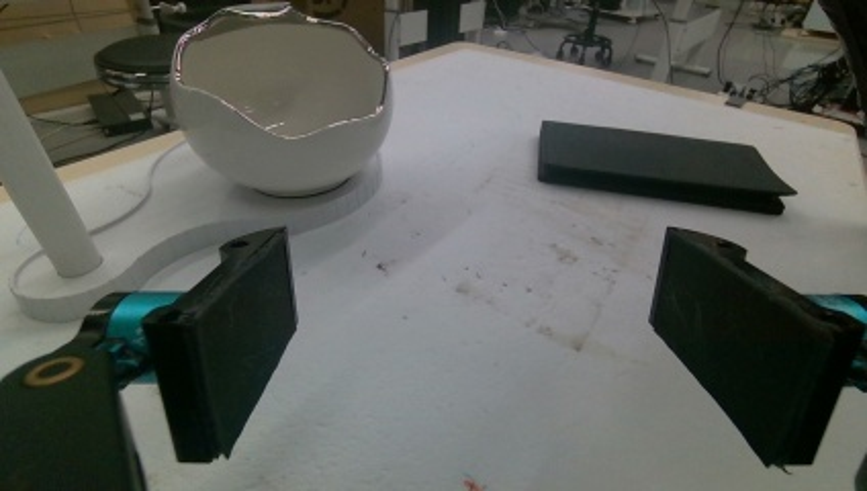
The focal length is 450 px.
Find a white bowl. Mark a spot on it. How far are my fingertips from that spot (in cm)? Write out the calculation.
Where the fingertips would meet: at (471, 275), depth ≈ 11.4 cm
White bowl: at (283, 97), depth ≈ 33.1 cm
Forward = object depth - fingertip depth = 33.1 - 11.4 = 21.7 cm
Right of the fingertips ≈ -12.2 cm
Down from the fingertips ≈ -11.9 cm
Distance = √(forward² + right² + down²) = √(21.7² + (-12.2)² + (-11.9)²) = 27.6 cm
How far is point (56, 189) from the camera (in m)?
0.213
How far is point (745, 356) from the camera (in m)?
0.074
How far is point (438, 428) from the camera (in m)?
0.186
